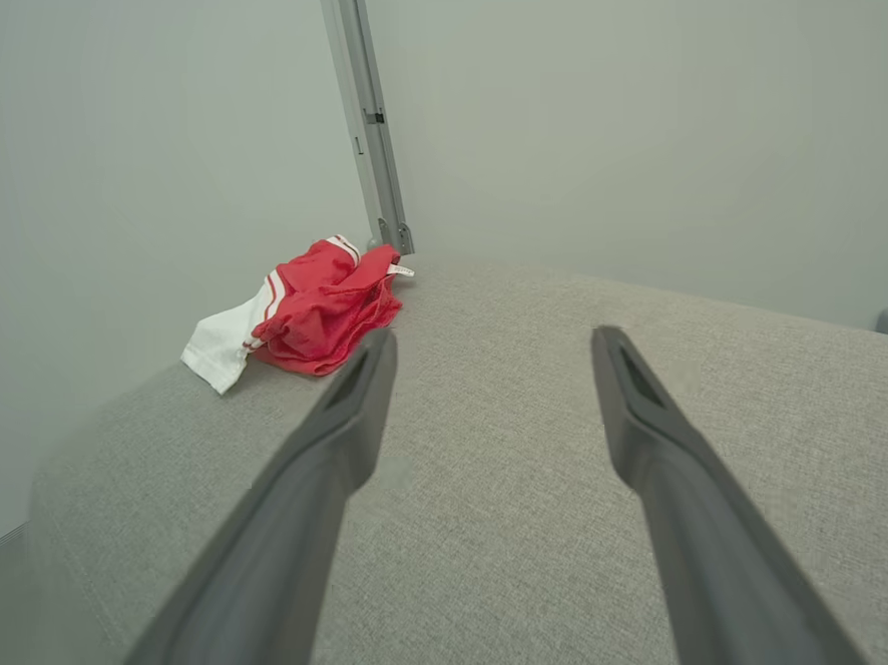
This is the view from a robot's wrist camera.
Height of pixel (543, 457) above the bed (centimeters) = 0.0
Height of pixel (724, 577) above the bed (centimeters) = 17.2
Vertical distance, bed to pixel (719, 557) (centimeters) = 17.3
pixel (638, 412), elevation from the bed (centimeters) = 17.5
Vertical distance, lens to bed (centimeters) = 23.4
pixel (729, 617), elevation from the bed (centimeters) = 17.2
